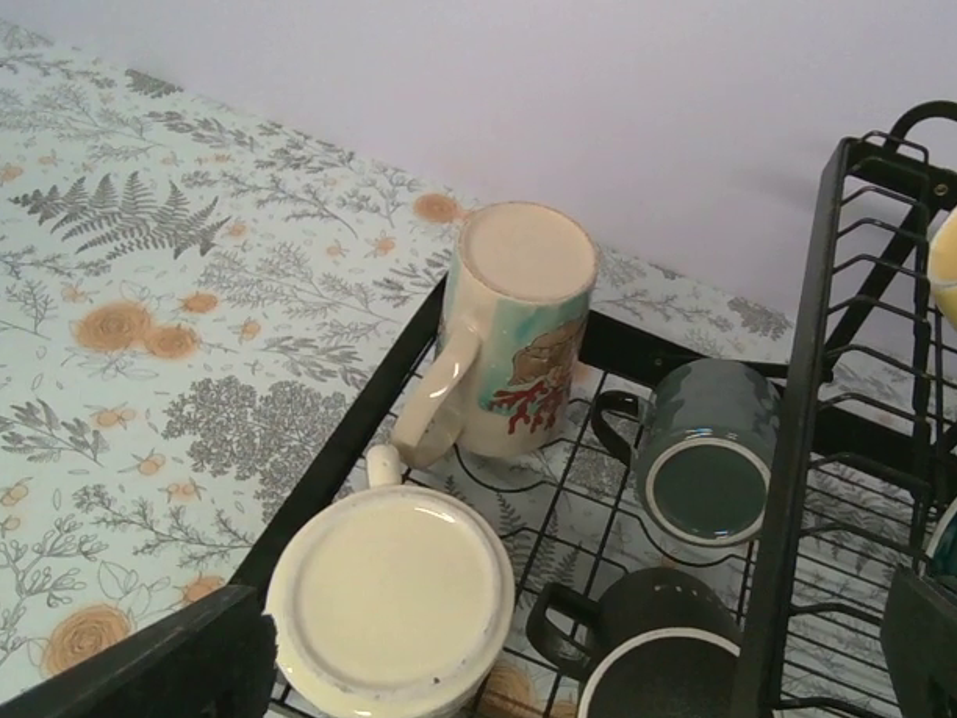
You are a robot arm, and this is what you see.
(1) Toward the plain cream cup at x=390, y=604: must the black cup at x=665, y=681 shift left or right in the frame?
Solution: left
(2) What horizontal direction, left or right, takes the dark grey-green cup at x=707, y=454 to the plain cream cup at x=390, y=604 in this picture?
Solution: left
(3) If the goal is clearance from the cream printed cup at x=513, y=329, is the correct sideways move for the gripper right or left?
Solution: right
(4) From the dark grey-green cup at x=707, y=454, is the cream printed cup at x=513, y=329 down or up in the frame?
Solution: up
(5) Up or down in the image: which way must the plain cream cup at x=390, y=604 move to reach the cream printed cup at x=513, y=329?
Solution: up
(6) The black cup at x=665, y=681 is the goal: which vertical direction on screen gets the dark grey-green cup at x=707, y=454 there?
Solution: down
